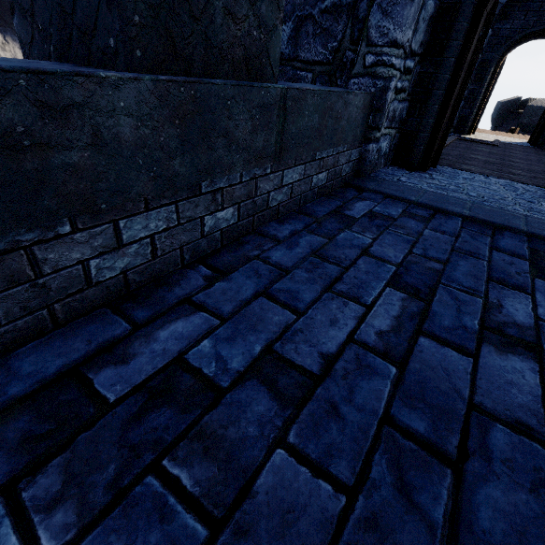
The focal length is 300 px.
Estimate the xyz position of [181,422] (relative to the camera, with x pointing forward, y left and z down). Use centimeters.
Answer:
(113, 34, 56)

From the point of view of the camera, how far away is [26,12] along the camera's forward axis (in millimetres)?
1780

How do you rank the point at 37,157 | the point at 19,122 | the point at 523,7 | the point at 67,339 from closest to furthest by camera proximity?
the point at 19,122 < the point at 37,157 < the point at 67,339 < the point at 523,7

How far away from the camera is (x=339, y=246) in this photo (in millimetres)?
2419

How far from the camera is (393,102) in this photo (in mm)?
3831

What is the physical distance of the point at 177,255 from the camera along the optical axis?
189cm

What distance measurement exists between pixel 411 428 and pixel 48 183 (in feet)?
5.61

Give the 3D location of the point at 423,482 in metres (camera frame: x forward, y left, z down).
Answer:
(1.02, -0.51, 0.71)

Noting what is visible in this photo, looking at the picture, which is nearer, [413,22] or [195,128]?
[195,128]

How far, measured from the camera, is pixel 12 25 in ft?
191

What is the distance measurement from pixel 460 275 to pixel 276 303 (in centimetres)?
144

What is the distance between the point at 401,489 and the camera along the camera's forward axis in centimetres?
100

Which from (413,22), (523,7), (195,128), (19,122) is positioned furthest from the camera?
(523,7)

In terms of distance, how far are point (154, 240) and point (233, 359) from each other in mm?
825

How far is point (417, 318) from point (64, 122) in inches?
77.2

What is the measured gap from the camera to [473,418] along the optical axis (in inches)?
49.5

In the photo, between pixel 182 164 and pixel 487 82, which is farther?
pixel 487 82

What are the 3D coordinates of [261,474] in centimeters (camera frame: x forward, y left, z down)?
(100, 4, 67)

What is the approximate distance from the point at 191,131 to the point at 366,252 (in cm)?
157

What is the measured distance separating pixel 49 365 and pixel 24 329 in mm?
211

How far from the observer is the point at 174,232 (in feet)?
5.87

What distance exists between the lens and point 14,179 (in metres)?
1.06

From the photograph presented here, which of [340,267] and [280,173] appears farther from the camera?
[280,173]
